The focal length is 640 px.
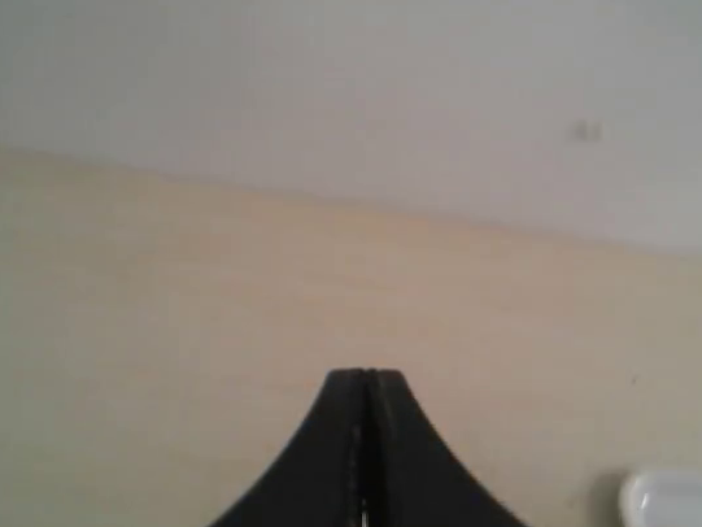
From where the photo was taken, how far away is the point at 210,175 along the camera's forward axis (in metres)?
0.591

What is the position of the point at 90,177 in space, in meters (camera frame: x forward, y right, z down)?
(0.598, -0.241, -0.080)

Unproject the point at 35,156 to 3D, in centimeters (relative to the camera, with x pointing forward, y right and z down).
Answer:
(60.7, -29.5, -10.1)

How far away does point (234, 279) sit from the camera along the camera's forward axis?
1.724 feet

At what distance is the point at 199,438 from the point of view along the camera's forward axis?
1.378 ft

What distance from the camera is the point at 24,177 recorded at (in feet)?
1.929

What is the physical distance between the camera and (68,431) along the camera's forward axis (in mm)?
414

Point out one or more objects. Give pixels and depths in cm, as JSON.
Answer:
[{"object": "tray", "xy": [635, 496], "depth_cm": 41.5}]

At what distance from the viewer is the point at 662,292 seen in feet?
1.881

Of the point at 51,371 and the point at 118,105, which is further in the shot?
the point at 118,105

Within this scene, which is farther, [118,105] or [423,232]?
[423,232]

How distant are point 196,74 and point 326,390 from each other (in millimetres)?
459

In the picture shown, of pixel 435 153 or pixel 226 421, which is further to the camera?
pixel 435 153

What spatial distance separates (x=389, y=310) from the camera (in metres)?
0.520

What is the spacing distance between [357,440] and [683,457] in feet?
1.434

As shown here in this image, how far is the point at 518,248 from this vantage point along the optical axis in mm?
597

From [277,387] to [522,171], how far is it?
0.905 ft

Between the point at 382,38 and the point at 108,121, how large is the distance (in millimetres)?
255
